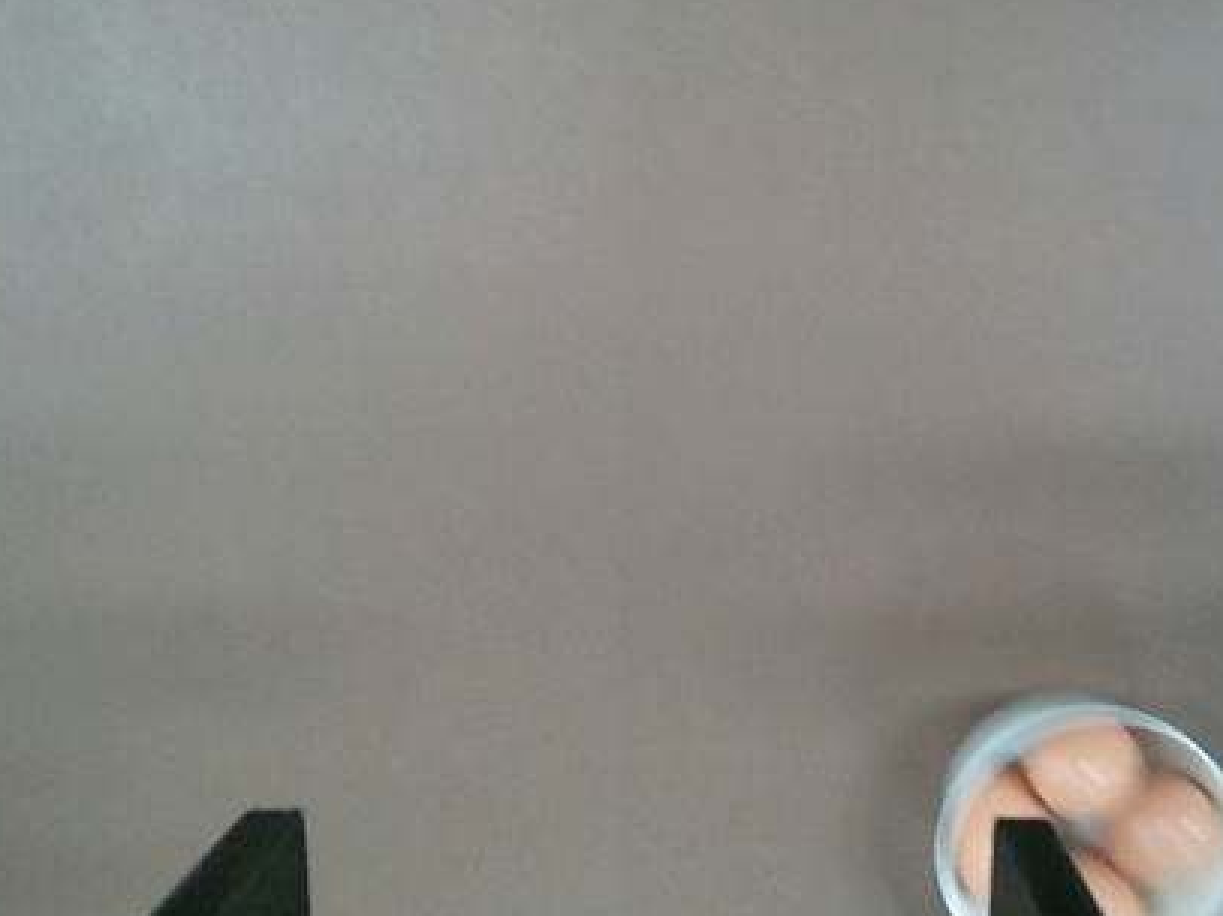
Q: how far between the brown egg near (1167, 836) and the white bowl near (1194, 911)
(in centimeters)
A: 4.1 cm.
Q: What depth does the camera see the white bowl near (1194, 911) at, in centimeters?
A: 46.1 cm.
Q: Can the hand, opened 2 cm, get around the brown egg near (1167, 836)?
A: No.
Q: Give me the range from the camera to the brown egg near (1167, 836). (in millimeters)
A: 447 mm.
